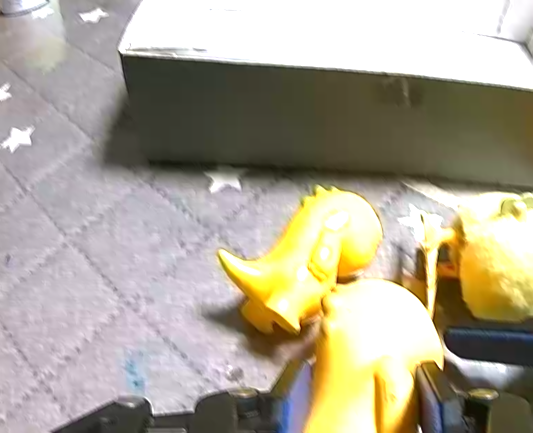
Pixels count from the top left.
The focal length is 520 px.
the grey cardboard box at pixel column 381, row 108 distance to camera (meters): 0.233
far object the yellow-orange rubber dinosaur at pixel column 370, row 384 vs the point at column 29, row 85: point at column 29, row 85
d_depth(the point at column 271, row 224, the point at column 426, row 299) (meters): 0.045
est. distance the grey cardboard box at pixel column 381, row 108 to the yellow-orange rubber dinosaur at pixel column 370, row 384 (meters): 0.137
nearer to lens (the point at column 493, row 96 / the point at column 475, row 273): point at column 475, row 273
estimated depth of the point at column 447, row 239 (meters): 0.208
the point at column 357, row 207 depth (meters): 0.214
